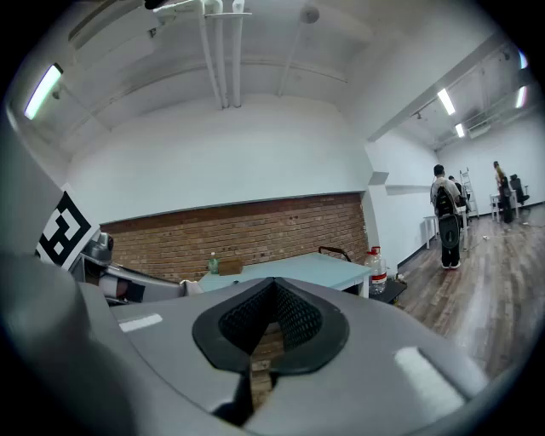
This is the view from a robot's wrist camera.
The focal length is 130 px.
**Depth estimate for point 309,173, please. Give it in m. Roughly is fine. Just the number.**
1.39

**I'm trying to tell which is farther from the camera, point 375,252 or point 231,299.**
point 375,252

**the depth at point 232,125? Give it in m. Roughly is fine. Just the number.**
1.33

